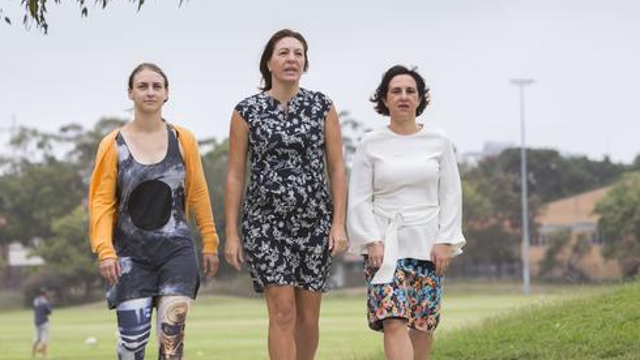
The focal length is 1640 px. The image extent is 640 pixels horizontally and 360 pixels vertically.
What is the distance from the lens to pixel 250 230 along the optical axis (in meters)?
8.53

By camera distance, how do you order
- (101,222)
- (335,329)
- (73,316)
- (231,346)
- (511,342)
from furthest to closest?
(73,316) → (335,329) → (231,346) → (511,342) → (101,222)

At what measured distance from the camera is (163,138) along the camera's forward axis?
8.55 m

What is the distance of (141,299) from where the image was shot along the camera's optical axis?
27.6 feet

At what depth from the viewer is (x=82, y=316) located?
70.1m

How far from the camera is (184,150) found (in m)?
8.59

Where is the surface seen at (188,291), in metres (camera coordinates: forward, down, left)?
(8.44, 0.58, 0.68)

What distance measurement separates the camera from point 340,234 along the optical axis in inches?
333

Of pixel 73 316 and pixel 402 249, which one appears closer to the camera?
pixel 402 249

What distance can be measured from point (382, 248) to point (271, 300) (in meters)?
0.65

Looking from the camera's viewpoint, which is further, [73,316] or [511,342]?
[73,316]

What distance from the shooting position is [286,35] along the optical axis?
28.6 ft

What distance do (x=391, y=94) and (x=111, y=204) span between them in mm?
1616

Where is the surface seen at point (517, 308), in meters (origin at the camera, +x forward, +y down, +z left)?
(20.69, 1.63, -2.50)

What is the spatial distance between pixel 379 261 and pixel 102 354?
27146 millimetres

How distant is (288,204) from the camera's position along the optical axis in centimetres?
847

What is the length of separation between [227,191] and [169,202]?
0.36 metres

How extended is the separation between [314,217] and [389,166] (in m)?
0.54

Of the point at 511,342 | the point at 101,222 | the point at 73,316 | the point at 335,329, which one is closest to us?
the point at 101,222

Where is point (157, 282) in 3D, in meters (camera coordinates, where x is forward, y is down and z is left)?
(8.46, 0.53, 0.84)

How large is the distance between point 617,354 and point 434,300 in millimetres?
5803

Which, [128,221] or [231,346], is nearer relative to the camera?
[128,221]

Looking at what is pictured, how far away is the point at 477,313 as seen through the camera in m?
53.3
